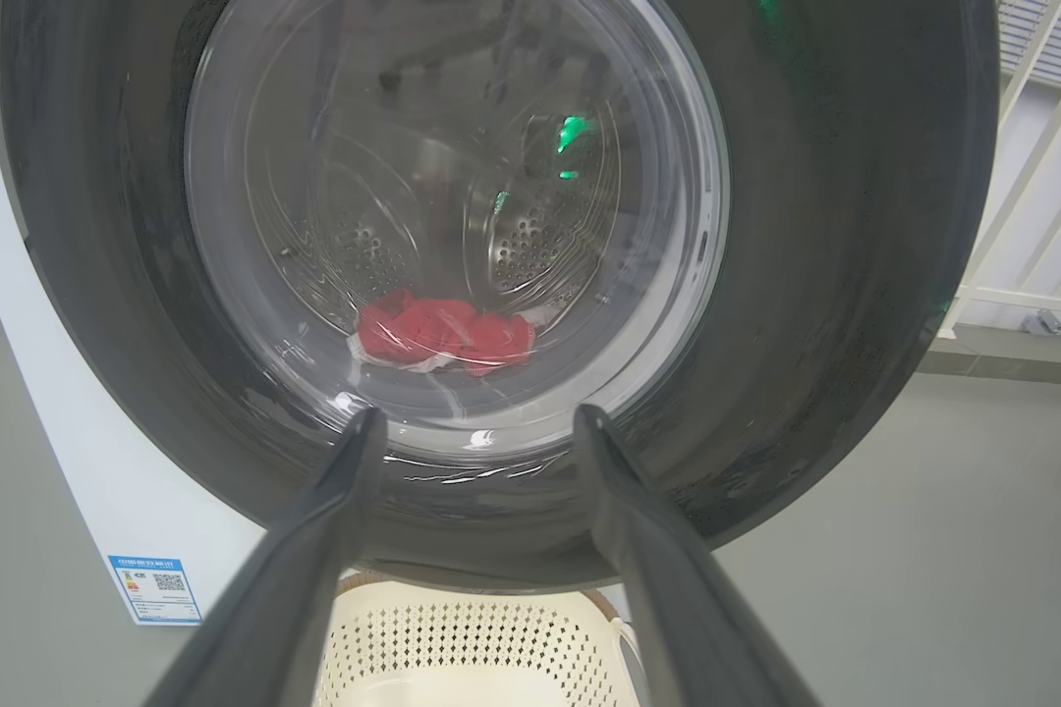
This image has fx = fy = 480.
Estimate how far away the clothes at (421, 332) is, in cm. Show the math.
Real size ≈ 15.1 cm
Edge pixels: (357, 321), (531, 352)
Size in pixels = √((531 - 357)² + (352 - 321)²) = 177 px
Distance = focal length · real size / size in pixels = 480 · 15.1 / 177 = 40.9 cm
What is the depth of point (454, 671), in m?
0.527
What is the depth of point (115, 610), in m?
0.541
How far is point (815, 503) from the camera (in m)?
0.852
